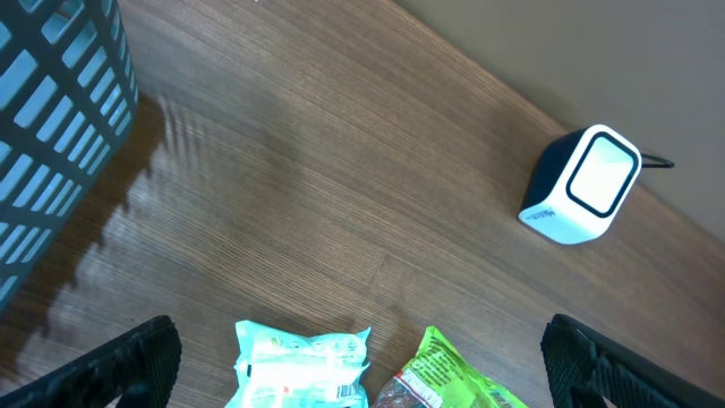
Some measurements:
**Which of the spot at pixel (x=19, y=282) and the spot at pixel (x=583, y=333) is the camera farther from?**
the spot at pixel (x=19, y=282)

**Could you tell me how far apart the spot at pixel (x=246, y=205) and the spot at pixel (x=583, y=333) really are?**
approx. 0.321 m

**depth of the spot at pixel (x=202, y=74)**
approx. 0.364 m

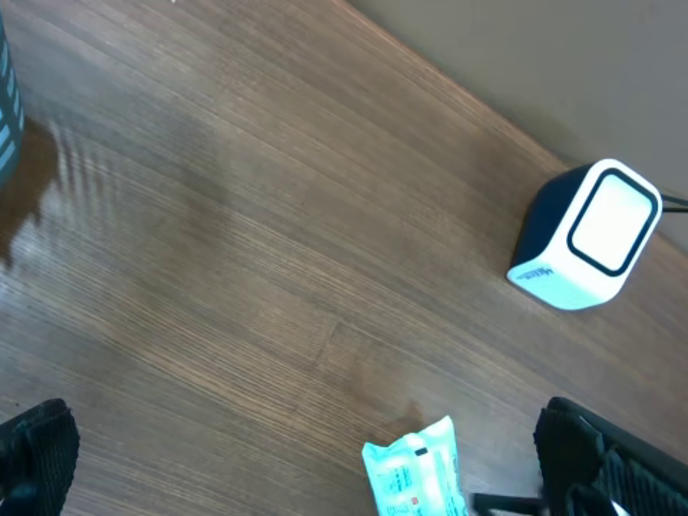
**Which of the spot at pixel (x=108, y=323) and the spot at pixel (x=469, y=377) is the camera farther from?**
the spot at pixel (x=469, y=377)

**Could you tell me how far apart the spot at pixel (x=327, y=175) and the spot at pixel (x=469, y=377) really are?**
approx. 0.224 m

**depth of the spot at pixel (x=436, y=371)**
approx. 0.420 m

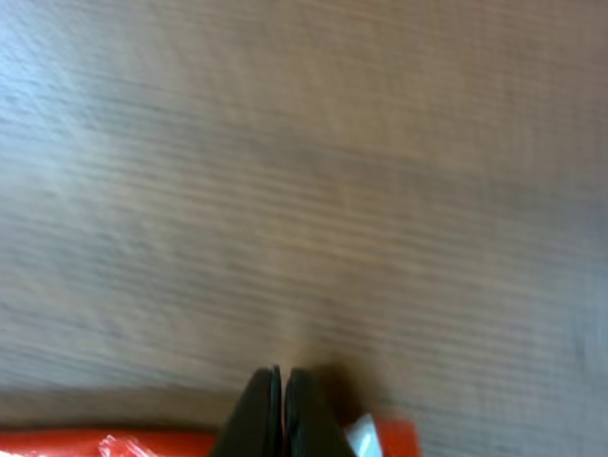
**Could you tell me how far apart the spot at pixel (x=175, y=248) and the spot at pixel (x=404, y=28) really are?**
approx. 0.069 m

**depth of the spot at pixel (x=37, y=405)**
approx. 0.110 m

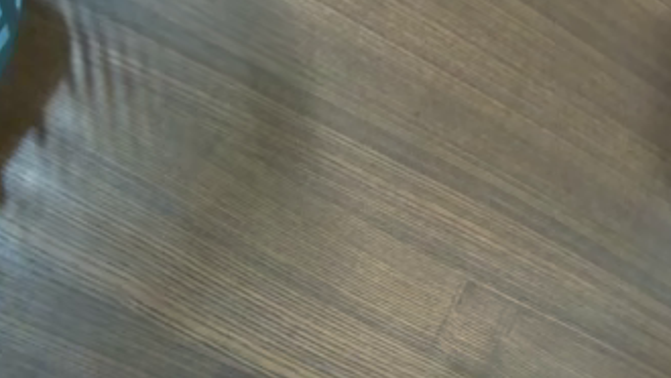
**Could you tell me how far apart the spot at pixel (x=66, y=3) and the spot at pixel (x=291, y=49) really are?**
approx. 0.120 m

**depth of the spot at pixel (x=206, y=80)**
approx. 0.378 m

